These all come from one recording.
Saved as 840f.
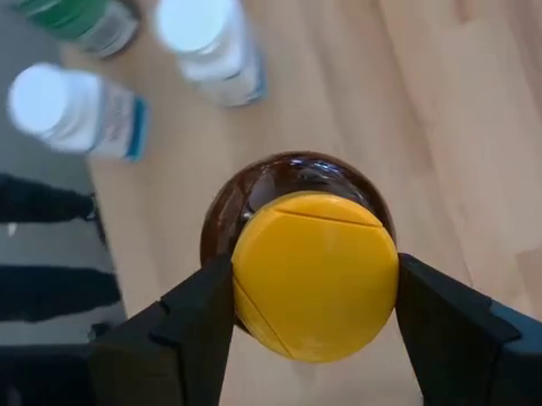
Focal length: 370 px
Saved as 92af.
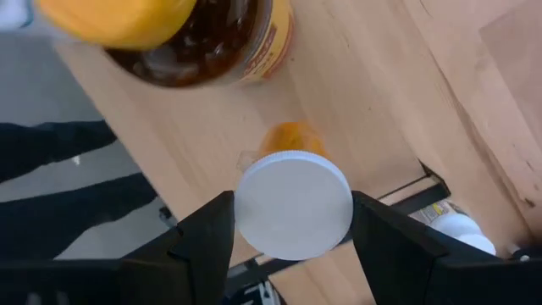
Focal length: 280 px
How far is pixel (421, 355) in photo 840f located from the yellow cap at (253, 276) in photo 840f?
around 4.5cm
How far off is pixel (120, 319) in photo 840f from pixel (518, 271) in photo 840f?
around 125.4cm
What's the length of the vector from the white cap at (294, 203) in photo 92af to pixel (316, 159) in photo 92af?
around 1.8cm
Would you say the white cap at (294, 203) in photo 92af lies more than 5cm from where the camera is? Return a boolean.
true
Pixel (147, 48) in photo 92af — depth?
around 8.4cm
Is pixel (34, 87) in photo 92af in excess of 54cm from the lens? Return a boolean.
true
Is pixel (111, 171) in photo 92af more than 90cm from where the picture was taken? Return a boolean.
true
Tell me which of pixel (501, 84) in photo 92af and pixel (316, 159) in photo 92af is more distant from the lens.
pixel (501, 84) in photo 92af
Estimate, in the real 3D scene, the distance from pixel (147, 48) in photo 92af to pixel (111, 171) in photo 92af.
around 143.3cm
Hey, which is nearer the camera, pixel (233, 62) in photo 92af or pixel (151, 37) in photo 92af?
pixel (151, 37) in photo 92af
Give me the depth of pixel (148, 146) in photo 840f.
around 28.5cm
